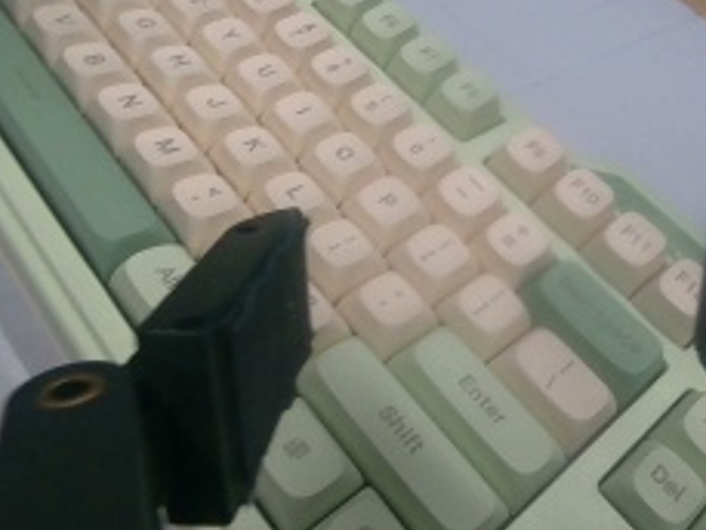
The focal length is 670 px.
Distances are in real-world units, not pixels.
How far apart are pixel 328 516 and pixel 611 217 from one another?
107 millimetres

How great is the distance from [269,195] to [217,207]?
0.01 metres

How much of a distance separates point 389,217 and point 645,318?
7.0cm

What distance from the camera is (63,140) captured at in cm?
17.1

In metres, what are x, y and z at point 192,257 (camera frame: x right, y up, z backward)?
(-0.036, 0.002, -0.160)

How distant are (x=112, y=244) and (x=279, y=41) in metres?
0.08

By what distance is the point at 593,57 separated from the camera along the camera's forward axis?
0.29 metres

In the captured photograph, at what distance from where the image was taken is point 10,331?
170 millimetres

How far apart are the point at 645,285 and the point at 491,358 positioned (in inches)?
1.94

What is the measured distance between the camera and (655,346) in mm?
152

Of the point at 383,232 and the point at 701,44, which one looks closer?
the point at 383,232

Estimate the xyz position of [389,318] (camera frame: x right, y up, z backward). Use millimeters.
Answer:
(9, -12, -152)

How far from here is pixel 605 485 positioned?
0.457ft

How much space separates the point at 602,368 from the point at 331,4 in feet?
0.47

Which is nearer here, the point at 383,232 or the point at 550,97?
the point at 383,232

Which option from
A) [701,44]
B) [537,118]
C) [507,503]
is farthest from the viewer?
[701,44]

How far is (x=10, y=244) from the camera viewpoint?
0.539ft

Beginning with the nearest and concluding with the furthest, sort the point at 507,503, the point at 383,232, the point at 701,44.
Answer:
the point at 507,503
the point at 383,232
the point at 701,44

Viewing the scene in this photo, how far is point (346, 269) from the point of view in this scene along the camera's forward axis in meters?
0.16

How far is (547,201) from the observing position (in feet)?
0.58

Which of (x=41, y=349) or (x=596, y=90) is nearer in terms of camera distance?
(x=41, y=349)

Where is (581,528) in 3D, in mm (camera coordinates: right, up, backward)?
(47, -54, -134)

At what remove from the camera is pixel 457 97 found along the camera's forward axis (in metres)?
0.20
